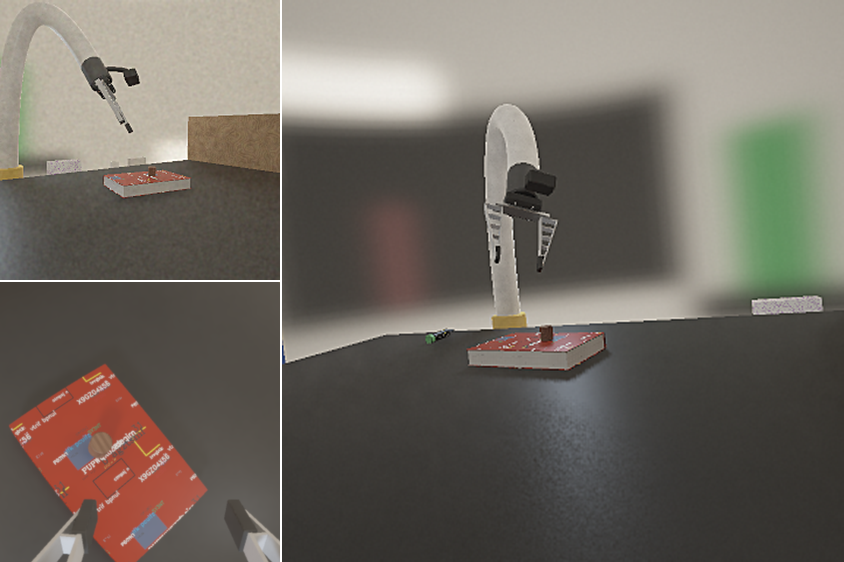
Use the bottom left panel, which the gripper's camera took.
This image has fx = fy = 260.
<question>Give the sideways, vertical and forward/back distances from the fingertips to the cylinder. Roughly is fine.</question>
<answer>Left 49 mm / up 0 mm / forward 105 mm</answer>
